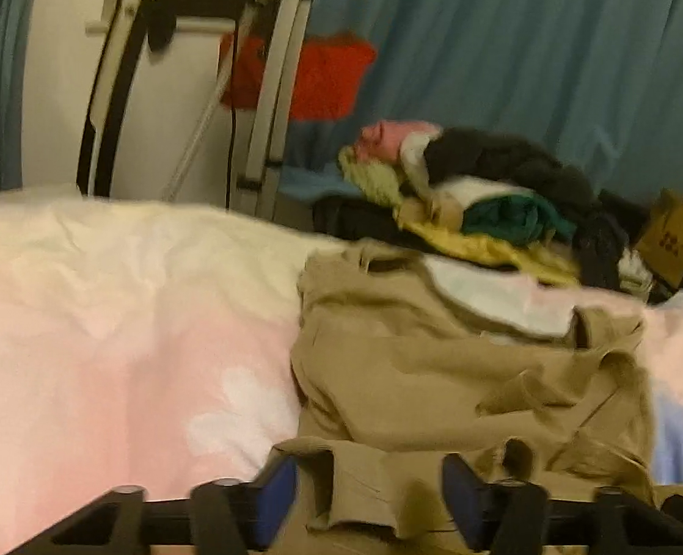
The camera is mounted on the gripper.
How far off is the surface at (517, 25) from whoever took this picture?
120.2 cm.
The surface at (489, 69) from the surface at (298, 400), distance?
135.4 cm.
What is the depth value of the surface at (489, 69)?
126.6 cm.
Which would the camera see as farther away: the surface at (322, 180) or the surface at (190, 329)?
The surface at (322, 180).
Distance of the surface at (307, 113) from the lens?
98.2 cm.
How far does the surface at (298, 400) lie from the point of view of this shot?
21.9 cm.
